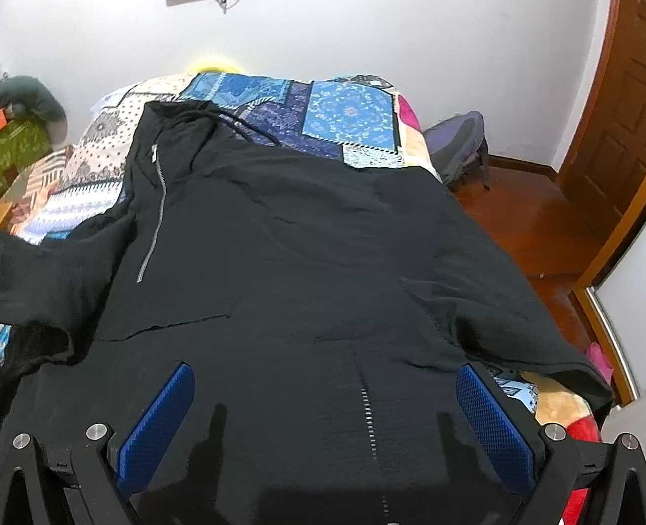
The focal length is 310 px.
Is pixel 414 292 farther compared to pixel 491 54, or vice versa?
pixel 491 54

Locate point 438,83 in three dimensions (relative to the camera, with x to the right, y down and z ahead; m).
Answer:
(0.586, -0.919, 1.320)

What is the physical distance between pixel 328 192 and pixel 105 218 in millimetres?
320

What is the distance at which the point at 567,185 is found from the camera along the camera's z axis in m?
1.55

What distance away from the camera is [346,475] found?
0.12 m

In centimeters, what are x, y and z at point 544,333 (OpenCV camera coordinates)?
(16.2, 4.9, 18.2)

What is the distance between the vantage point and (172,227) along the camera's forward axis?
30.8cm

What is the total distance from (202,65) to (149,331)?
139.4cm

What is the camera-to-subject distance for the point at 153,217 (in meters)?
0.33

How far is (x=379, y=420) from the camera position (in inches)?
5.47

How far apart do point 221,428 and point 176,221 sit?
0.788ft

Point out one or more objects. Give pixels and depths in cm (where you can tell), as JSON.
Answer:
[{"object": "large black zip hoodie", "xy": [312, 257], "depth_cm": 24.5}, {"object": "purple bag", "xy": [459, 146], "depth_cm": 125.7}, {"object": "patchwork blanket", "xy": [348, 116], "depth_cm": 62.5}, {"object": "wooden floor", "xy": [535, 227], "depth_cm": 130.8}, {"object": "wooden door", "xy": [636, 96]}]

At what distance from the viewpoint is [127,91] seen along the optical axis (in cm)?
54.5

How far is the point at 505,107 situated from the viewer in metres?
1.41

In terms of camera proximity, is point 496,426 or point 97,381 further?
point 97,381

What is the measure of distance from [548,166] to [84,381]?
8.147 feet

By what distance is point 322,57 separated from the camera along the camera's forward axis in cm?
120.3

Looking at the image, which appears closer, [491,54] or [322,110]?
[322,110]
